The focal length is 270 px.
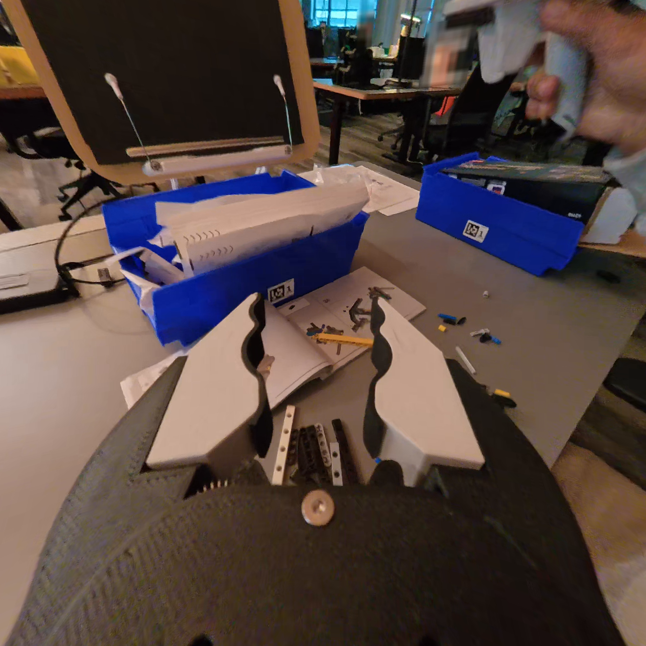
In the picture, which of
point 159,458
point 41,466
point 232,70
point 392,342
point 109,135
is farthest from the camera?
point 232,70

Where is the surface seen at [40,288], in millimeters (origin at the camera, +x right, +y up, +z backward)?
(-365, 45, -350)

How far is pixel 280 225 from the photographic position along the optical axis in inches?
10.98

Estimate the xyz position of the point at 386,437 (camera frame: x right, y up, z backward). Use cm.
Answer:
(1.7, -3.0, -7.1)

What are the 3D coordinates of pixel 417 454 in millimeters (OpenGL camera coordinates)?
(22, -31, -64)

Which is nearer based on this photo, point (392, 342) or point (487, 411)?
point (487, 411)

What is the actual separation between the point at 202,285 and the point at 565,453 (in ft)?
1.420

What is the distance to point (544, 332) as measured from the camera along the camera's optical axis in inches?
14.76

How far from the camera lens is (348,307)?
0.384m

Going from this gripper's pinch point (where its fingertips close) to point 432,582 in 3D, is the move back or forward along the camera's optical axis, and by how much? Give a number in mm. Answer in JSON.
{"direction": "back", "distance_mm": 111}

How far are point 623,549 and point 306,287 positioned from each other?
0.409 metres

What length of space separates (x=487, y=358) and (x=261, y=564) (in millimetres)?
364

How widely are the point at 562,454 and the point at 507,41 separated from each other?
402 mm

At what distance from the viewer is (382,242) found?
519 mm

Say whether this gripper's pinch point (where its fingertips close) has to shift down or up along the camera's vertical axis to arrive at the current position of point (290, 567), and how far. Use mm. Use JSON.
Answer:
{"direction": "down", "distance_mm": 53}

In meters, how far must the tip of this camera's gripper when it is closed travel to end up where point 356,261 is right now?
0.337

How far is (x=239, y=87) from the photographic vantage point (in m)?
0.374

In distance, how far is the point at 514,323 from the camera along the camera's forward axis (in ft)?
1.261

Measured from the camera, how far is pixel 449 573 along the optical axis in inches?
1.67

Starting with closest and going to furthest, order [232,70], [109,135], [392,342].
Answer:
[392,342]
[109,135]
[232,70]

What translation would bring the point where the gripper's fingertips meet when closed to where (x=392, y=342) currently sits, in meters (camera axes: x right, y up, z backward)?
(0.025, -0.022, 0.054)

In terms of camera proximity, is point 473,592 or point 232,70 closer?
point 473,592

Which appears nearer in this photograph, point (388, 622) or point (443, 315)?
point (388, 622)

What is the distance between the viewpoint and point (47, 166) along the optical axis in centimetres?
244.2

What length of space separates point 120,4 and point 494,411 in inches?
20.28

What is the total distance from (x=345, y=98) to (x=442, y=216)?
7.104 feet

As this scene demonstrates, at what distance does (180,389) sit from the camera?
0.259 ft
